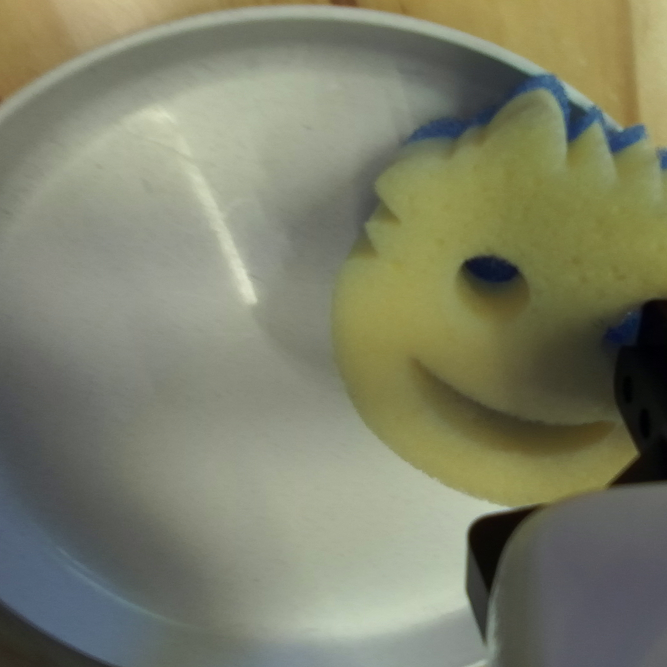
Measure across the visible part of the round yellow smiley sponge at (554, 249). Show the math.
Actual size ≈ 10.1 cm
Opposite edges: (405, 459), (641, 127)
Size in pixels = √((641 - 405)² + (459 - 127)²) = 407 px
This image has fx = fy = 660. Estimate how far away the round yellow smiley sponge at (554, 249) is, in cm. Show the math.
Depth = focal length × actual size / size in pixels = 660 × 10.1 / 407 = 16.4 cm
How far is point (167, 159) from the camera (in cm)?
17.6
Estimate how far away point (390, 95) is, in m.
0.17
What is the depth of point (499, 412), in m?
0.17
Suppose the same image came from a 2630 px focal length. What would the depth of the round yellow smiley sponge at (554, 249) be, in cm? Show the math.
Depth = focal length × actual size / size in pixels = 2630 × 10.1 / 407 = 65.3 cm
